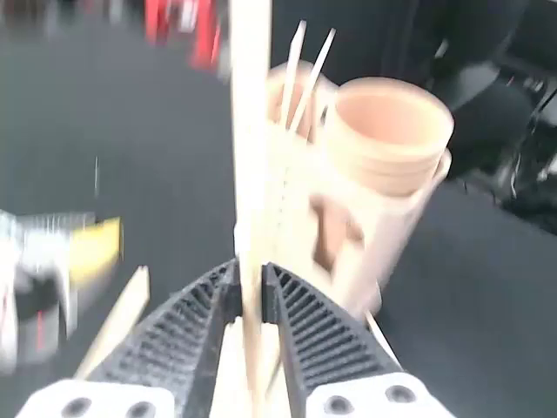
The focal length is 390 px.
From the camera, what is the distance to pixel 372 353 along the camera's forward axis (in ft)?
0.288

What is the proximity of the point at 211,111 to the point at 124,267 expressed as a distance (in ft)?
0.775

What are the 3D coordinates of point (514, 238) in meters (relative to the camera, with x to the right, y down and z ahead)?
(0.252, 0.037, 0.414)

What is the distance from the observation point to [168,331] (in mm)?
94

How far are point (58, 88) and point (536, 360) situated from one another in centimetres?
59.1

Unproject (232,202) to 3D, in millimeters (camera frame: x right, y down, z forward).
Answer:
(-43, -1, 414)

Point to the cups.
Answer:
[392, 131]

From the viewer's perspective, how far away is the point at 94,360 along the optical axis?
0.998 feet

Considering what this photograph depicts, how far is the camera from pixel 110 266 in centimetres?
35.3

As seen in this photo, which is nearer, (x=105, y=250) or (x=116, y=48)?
(x=105, y=250)

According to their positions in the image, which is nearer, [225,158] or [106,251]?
[106,251]

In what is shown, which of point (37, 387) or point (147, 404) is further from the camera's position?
point (37, 387)

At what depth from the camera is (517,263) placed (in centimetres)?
39.4

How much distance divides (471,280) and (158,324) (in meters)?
0.357

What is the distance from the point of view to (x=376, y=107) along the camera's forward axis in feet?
0.872

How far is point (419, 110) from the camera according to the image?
0.258m

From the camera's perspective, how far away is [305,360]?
0.090m

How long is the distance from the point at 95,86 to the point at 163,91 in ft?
0.280
